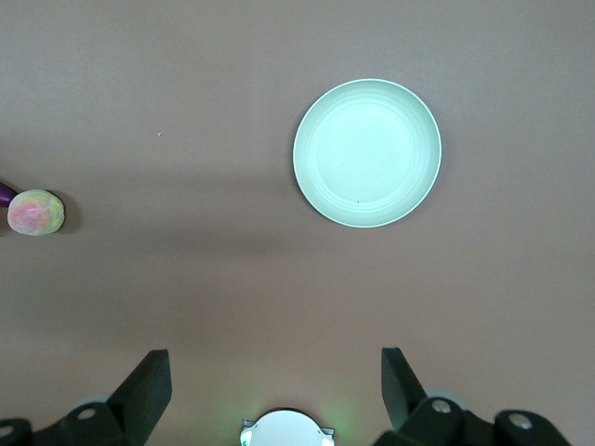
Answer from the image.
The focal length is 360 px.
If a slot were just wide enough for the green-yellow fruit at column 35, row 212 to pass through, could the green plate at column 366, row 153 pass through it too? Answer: no
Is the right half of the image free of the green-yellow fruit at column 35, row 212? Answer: yes
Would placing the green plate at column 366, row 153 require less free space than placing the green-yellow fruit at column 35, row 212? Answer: no
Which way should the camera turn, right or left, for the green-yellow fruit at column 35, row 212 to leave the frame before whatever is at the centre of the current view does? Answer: right
